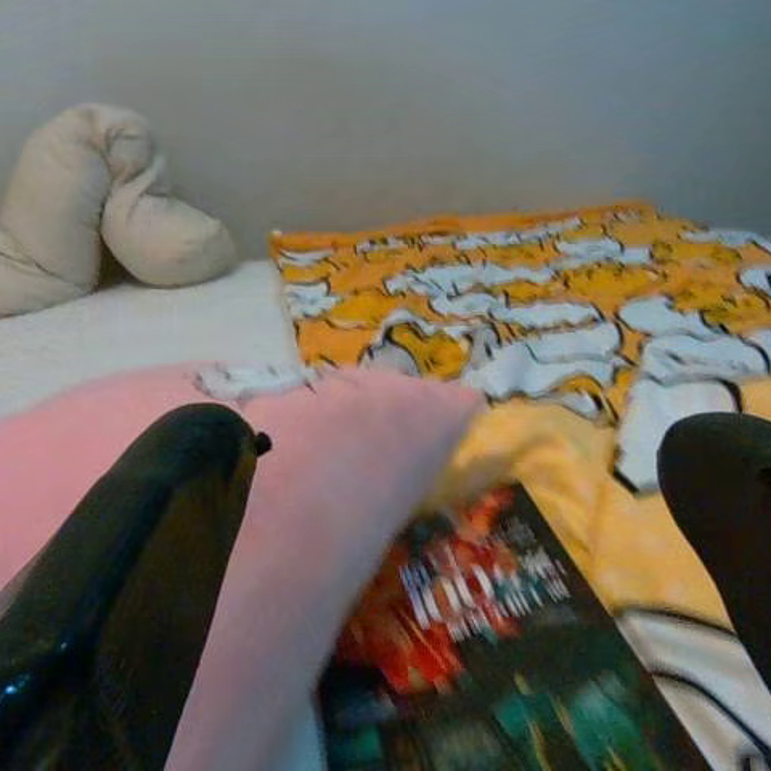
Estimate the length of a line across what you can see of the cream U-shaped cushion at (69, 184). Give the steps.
Physical span ≈ 27.7 cm
Edges: (57, 116), (88, 291)
Apparent span = √((88 − 57)² + (291 − 116)²) = 178 px
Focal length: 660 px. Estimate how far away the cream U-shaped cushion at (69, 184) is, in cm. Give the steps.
Depth = focal length × physical span / apparent span = 660 × 27.7 / 178 = 102.7 cm
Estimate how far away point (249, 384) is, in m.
0.322
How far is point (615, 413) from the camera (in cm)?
46.3
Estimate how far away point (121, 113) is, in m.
1.049
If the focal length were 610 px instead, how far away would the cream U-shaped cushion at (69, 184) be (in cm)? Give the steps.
Depth = focal length × physical span / apparent span = 610 × 27.7 / 178 = 94.9 cm
